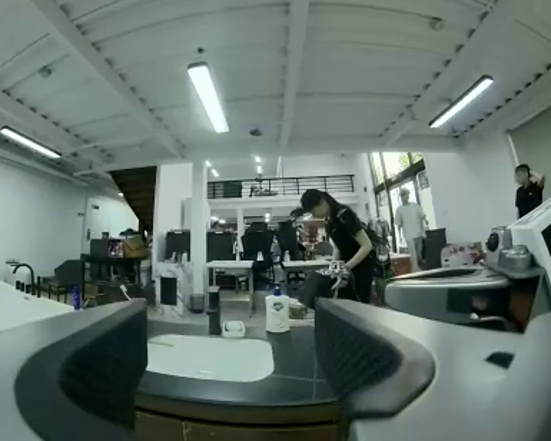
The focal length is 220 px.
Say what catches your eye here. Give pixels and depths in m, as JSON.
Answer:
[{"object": "sink basin", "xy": [208, 357], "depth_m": 0.645}]

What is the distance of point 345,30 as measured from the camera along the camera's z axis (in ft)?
5.41

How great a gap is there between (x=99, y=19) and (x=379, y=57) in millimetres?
2902

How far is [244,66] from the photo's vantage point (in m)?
2.03

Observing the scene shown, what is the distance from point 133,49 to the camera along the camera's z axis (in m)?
1.47

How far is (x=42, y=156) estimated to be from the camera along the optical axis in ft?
9.47

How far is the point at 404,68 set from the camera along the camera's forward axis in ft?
7.11

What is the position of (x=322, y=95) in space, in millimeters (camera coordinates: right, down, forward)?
(700, -1696, 2713)

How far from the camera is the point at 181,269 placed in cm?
315.0

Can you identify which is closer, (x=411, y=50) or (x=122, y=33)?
(x=122, y=33)

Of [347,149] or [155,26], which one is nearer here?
[155,26]

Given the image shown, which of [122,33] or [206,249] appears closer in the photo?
[122,33]

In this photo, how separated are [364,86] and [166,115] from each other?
2.85 meters

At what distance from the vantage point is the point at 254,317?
3357 millimetres

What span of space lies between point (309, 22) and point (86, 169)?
506.9 cm

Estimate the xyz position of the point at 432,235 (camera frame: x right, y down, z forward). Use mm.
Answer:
(3796, 427, 4851)

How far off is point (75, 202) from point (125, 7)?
203.26 inches

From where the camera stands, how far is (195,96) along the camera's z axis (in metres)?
2.43
